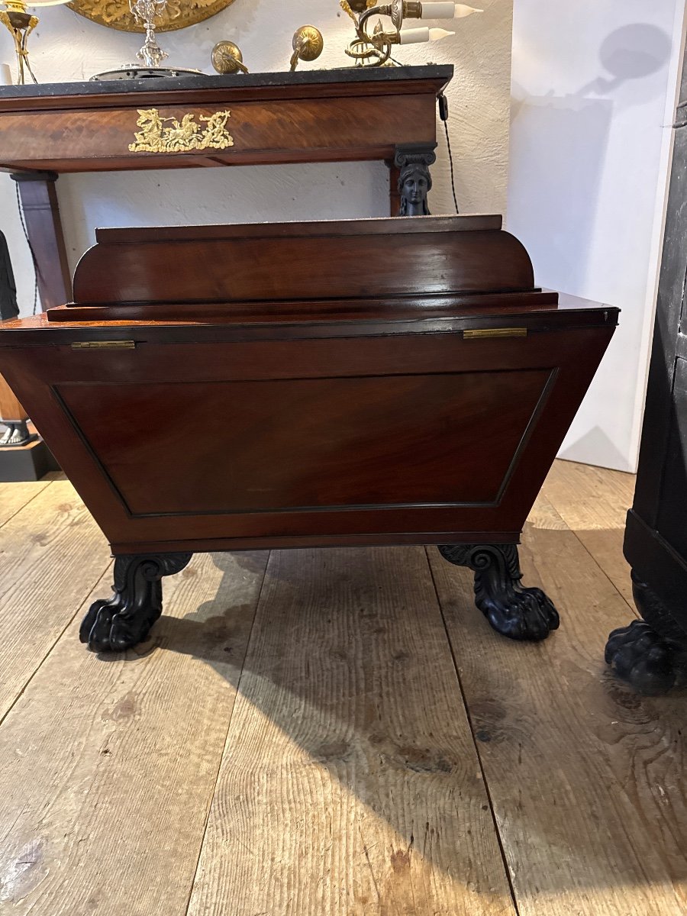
[request] The point at x=82, y=395 or the table leg @ x=46, y=234: which one is nearer the camera? Use a full sentence.
[reply] Between the table leg @ x=46, y=234 and the point at x=82, y=395, the nearer to the camera turns out to be the point at x=82, y=395.
[request] The black cord @ x=29, y=248 or the carved caryatid figure @ x=414, y=178: which one is nearer the camera? Use a full sentence.
[reply] Between the carved caryatid figure @ x=414, y=178 and the black cord @ x=29, y=248, the nearer to the camera turns out to be the carved caryatid figure.
[request] The carved claw foot @ x=504, y=591 or the gold ornament @ x=179, y=133: which one is nearer the camera? Use a full sentence.
[reply] Between the gold ornament @ x=179, y=133 and the carved claw foot @ x=504, y=591, the nearer to the camera turns out to be the carved claw foot.
[request] Work out how far the point at x=53, y=335 is from the camera's viewpoint. I need it in meters. A rough figure will do. Use a full sentence.
[reply] The distance from the camera to the point at x=53, y=335 is 1.1 m.
[request] Now find how far the table leg @ x=46, y=234 is from the point at x=530, y=311. I need it in meters. A rough figure will do. Use a full sentence.
[reply] Going straight from the point at x=530, y=311 to the table leg @ x=46, y=234 covers 1.1 m.
